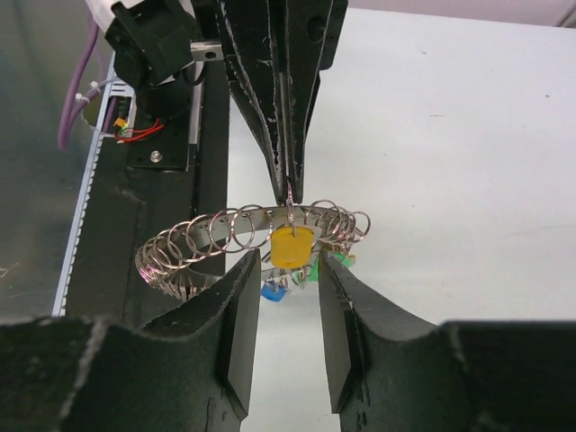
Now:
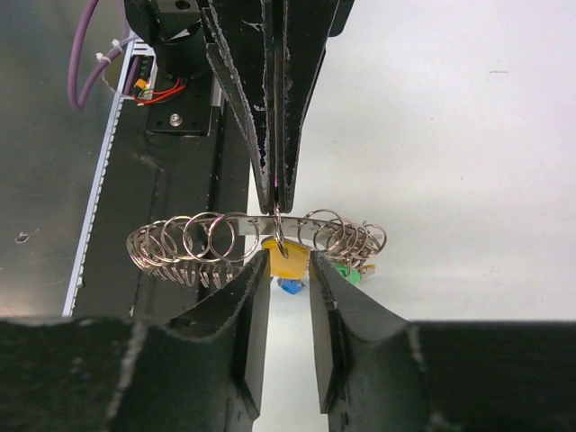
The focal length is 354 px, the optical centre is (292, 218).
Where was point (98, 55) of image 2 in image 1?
[77, 95]
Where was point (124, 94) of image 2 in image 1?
[104, 131]
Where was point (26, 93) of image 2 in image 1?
[2, 130]
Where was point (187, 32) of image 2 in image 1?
[173, 78]
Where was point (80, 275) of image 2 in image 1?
[63, 307]
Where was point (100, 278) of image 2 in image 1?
[84, 309]
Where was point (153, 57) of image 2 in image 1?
[131, 98]
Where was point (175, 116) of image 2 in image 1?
[156, 153]
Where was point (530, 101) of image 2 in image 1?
[463, 139]
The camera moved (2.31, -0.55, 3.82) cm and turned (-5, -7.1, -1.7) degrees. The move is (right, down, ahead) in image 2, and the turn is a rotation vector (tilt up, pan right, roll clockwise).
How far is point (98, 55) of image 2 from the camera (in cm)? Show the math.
Match in image 1: (77, 95)
Lens distortion: small
Corrected for the turn = (77, 95) rotated by (5, 7.1, 1.7) degrees = (131, 63)
Parallax in x = 131 - 98 = 33 px
Pixels from centre = 131 - 292 = -161 px
Depth = (focal length * move right - pixels from centre * move ahead) / parallax = (354 * 2.31 - (-161) * 3.82) / 33 = (817.74 - (-615.02)) / 33 = 1432.76 / 33 = 43.4 cm
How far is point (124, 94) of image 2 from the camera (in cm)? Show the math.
Match in image 1: (104, 131)
Lens distortion: small
Corrected for the turn = (104, 131) rotated by (5, 7.1, 1.7) degrees = (156, 98)
Parallax in x = 156 - 124 = 32 px
Pixels from centre = 156 - 292 = -136 px
Depth = (focal length * move right - pixels from centre * move ahead) / parallax = (354 * 2.31 - (-136) * 3.82) / 32 = (817.74 - (-519.52)) / 32 = 1337.26 / 32 = 41.8 cm
